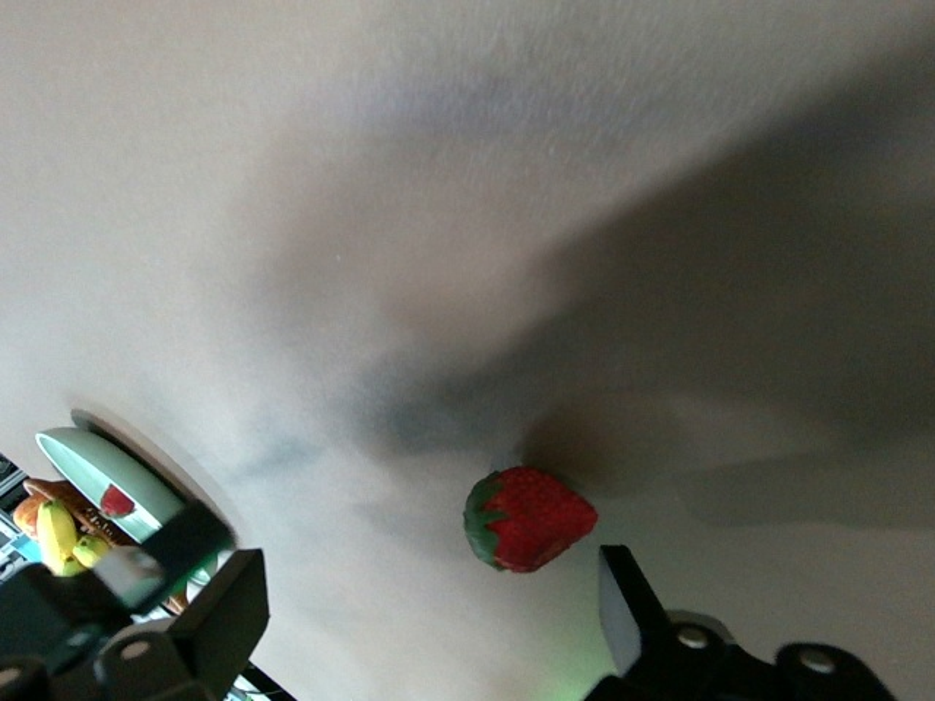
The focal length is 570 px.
**Given the wrist camera frame, should the end effector be moved up or down to point directly at the red strawberry at [523, 517]? Use a full sentence.**
The gripper, to aim squarely at the red strawberry at [523, 517], must move in the image up.

**The red strawberry at [523, 517] on the left side of the tool? (Y/N)**
N.

